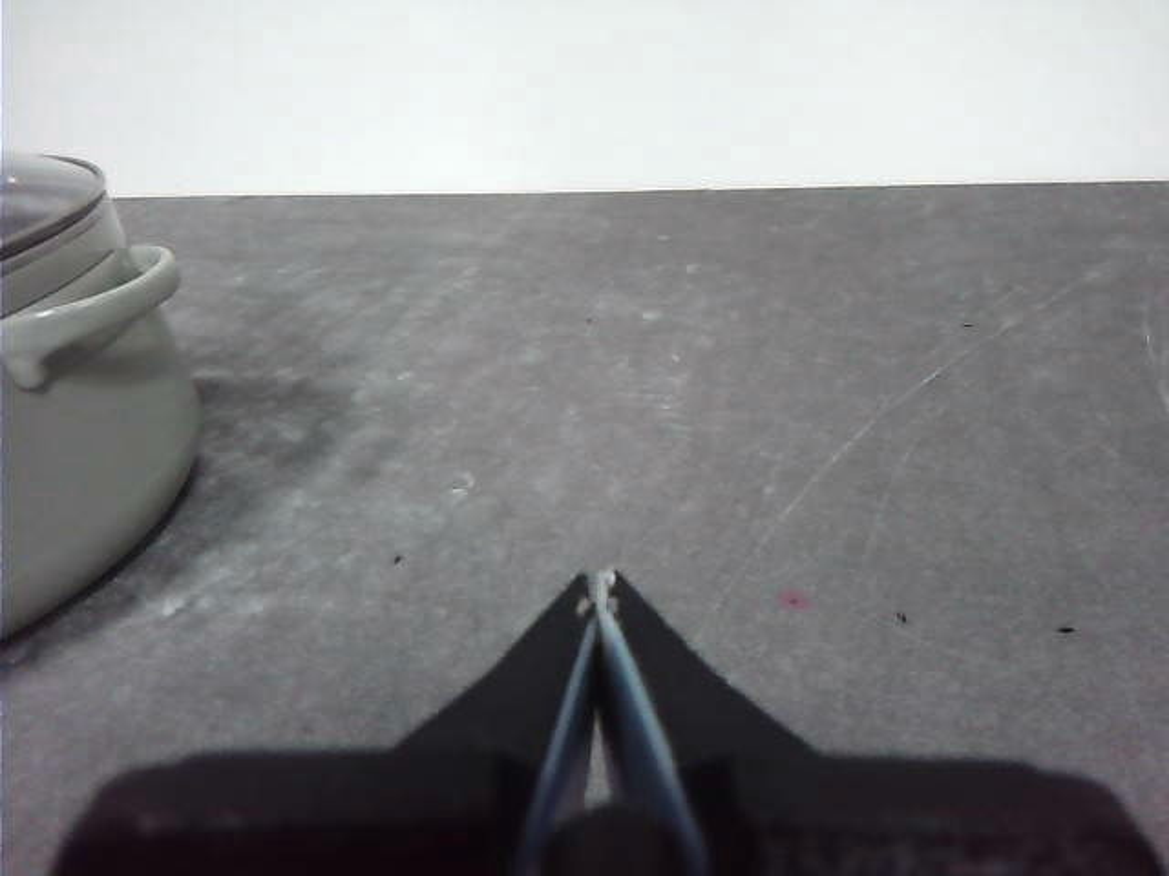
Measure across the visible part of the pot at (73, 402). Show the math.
Actual size ≈ 16.8 cm
Edge pixels: (100, 172), (100, 579)
Size in pixels = 579 - 172 = 407 px
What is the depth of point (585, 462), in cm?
38.9
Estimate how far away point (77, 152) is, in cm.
86.4
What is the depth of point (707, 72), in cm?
70.2
